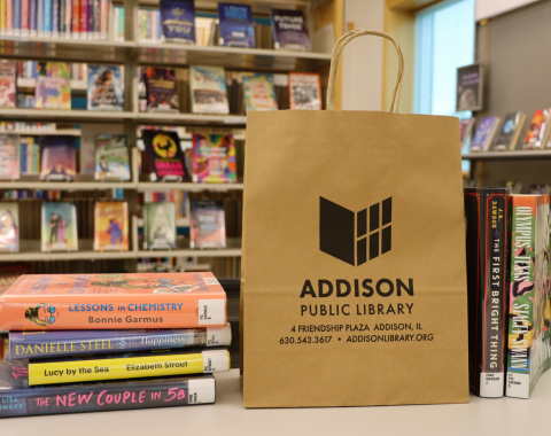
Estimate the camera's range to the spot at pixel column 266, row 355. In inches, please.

36 inches

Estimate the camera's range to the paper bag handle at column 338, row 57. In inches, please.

37 inches

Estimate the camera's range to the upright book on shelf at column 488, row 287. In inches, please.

37 inches

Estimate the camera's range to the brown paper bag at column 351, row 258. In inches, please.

36 inches

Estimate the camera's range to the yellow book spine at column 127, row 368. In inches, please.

35 inches

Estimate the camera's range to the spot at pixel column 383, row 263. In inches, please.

37 inches

